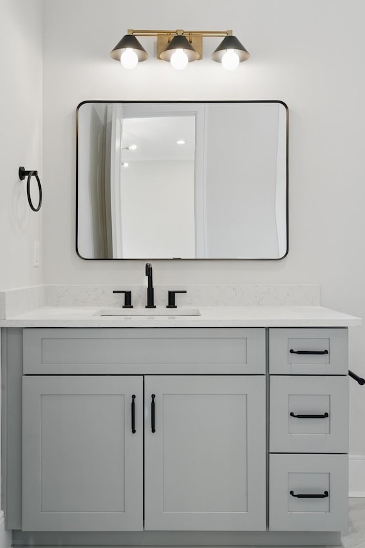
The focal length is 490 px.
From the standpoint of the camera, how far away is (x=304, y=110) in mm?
2467

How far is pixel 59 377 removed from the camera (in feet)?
6.33

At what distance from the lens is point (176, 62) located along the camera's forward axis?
231cm

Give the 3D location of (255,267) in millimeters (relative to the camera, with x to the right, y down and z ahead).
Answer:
(368, -32, 2490)

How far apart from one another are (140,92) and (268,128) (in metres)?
0.67

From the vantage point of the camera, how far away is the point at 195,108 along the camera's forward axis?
2448 mm

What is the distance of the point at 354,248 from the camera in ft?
8.13

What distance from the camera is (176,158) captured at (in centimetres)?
245

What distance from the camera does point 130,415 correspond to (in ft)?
6.33

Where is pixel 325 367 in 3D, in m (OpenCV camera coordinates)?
(0.56, 0.36, 1.93)

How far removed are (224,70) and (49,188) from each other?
3.50ft

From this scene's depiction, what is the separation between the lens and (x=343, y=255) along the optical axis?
2482 millimetres

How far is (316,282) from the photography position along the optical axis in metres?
2.49

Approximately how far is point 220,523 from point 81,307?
3.77 ft

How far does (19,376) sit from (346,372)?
1.28 meters

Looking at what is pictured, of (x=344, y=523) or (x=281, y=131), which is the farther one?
(x=281, y=131)

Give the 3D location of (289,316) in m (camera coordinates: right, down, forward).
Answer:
(0.44, 0.17, 2.02)

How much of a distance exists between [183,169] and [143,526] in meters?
1.60

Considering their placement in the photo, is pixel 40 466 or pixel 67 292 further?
pixel 67 292

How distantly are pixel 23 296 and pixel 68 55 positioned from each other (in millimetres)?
1248

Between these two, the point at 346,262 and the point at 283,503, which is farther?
the point at 346,262
